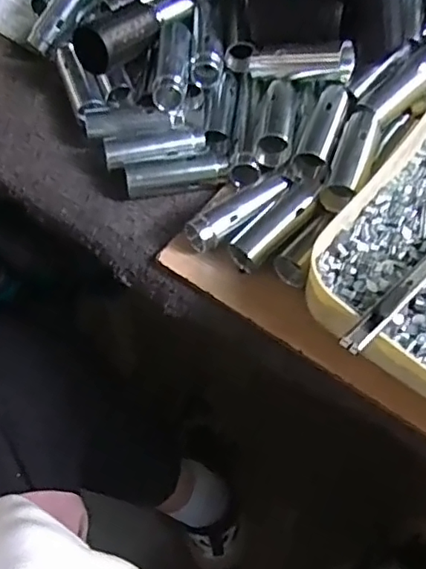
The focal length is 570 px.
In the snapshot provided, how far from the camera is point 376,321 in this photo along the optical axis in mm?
284

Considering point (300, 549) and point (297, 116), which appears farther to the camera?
point (300, 549)

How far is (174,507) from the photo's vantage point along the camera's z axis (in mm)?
678

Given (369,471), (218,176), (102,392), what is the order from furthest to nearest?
(369,471) > (102,392) > (218,176)

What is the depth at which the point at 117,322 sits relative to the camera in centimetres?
67.7

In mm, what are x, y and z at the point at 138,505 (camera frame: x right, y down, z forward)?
(-95, 281, 709)

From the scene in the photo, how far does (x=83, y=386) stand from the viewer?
25.80 inches

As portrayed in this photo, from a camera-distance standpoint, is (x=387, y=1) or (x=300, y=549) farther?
(x=300, y=549)

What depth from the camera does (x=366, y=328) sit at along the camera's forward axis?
11.11 inches

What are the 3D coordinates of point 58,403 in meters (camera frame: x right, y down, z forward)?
(-0.174, 0.133, 0.633)

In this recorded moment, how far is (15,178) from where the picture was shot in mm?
410

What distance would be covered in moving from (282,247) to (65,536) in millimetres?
210

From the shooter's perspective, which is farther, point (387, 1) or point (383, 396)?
point (387, 1)

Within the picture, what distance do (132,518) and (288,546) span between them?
0.716 ft

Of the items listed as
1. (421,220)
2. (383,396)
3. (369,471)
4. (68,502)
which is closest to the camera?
(383,396)

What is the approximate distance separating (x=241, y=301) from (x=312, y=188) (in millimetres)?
85

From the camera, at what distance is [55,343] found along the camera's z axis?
2.023 feet

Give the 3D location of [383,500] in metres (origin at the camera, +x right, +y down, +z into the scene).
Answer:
(0.221, 0.279, 0.726)

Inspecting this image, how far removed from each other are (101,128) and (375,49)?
0.195m

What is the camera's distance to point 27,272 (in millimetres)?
492

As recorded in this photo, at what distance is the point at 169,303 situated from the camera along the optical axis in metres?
0.363

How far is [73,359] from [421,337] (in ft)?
1.422

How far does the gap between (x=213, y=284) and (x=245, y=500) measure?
52.6 cm
